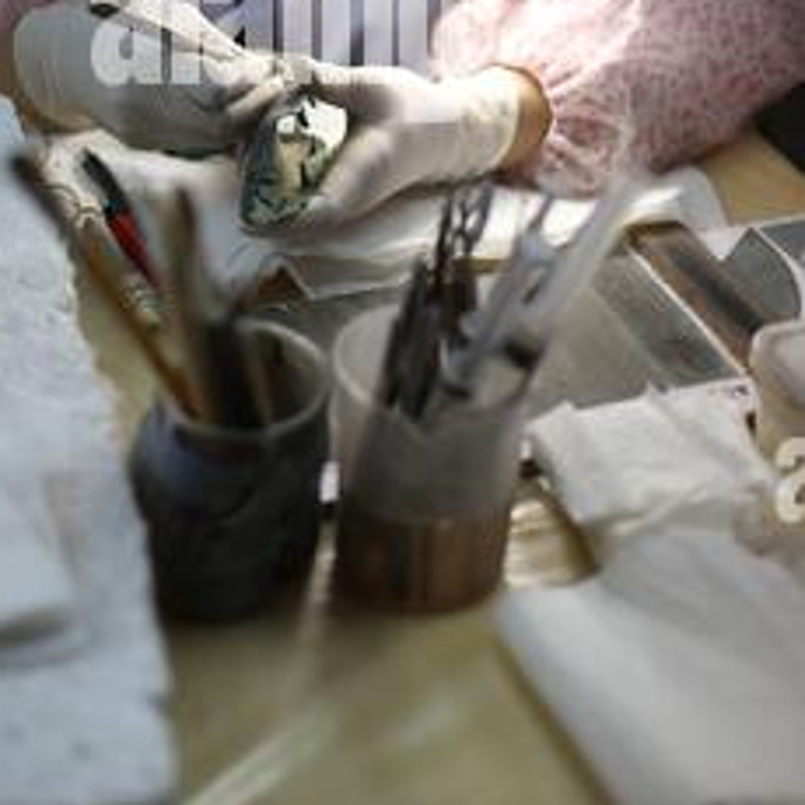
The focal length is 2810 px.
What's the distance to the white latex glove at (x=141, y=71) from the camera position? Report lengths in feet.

Estimated at 4.8 feet.

